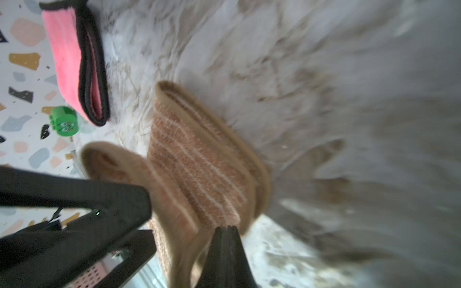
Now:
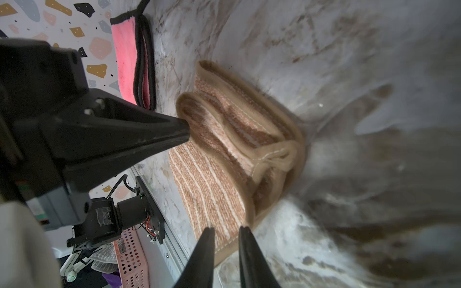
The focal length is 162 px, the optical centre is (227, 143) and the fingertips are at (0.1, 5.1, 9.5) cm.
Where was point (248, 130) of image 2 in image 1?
[216, 163]
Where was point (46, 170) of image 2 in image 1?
out of view
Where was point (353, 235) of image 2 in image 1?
[311, 263]
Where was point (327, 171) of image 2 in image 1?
[290, 206]
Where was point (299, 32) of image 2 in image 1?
[264, 73]
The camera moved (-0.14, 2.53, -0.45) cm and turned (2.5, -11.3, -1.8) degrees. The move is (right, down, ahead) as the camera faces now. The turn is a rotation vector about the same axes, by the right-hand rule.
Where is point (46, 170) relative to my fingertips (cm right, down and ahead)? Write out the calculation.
In image 1: out of view, so can't triangulate
Depth: about 8.3 cm
Right of the camera = (x - centre x) * depth / focal length = (46 - 227) * 8.3 / 162 = -9.3 cm
Down from the camera = (y - centre y) * depth / focal length = (170 - 143) * 8.3 / 162 = 1.4 cm
Offset = (right, down, depth) - fingertips = (-9.3, 1.4, 8.3) - (0.1, 5.1, 9.5) = (-9.4, -3.7, -1.2) cm
Between the fingers? no
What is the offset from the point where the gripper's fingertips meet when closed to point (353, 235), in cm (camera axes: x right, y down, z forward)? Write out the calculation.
In image 1: (311, 263)
Lens distortion: small
Without the rotation = (311, 263) rotated by (-2.5, 11.3, 1.8) degrees = (356, 296)
Shift in y = 296 - 235 = 61 px
Pixels from centre = 296 - 143 = 153 px
Depth = (focal length * move down - pixels from centre * move ahead) / shift = (162 * 2.53 - 153 * (-0.45)) / 61 = (409.86 - (-68.85)) / 61 = 478.71 / 61 = 7.8 cm
Right of the camera: about 6.1 cm
Down from the camera: about 4.2 cm
Offset = (right, down, depth) - fingertips = (6.1, 4.2, 7.8) - (0.1, 5.1, 9.5) = (6.0, -0.9, -1.7) cm
Between the fingers? no
